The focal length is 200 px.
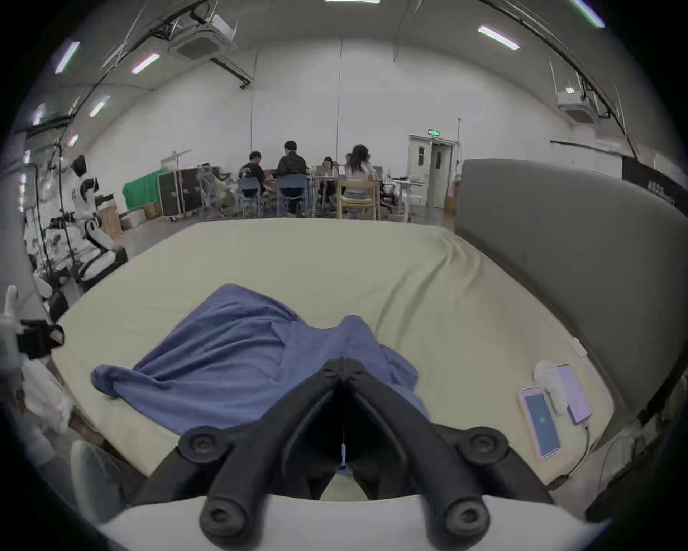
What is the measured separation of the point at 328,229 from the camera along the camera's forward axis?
1.145 metres

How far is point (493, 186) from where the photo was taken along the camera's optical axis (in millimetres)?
799

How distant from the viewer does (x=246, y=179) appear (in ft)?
9.625

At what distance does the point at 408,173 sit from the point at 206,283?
6.198 meters

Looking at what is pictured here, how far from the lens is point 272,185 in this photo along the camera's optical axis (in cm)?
343.4

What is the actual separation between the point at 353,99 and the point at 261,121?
2.712 m

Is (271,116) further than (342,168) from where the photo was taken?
Yes

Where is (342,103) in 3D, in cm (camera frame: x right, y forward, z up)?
(-3.1, 437.4, 479.3)

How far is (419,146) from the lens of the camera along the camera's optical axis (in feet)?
16.370

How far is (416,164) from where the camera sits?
5.267m

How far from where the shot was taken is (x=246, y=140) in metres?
4.799

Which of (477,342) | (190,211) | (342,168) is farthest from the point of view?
(190,211)

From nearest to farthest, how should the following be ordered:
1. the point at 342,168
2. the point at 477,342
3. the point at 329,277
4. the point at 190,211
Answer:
the point at 477,342, the point at 329,277, the point at 342,168, the point at 190,211

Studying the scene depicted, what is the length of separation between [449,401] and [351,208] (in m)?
3.184

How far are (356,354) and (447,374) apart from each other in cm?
18.6

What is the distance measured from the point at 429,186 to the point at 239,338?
6920 millimetres

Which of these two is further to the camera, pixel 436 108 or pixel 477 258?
pixel 436 108

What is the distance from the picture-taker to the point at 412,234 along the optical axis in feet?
3.656

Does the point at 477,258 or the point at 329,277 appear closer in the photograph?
the point at 329,277

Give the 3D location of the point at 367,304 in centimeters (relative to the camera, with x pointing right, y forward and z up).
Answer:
(6.1, 51.9, -7.3)

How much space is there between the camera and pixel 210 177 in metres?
2.927

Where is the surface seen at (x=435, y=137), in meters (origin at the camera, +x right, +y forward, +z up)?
(2.714, 4.752, 4.081)

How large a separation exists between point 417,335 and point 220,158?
722.9 centimetres
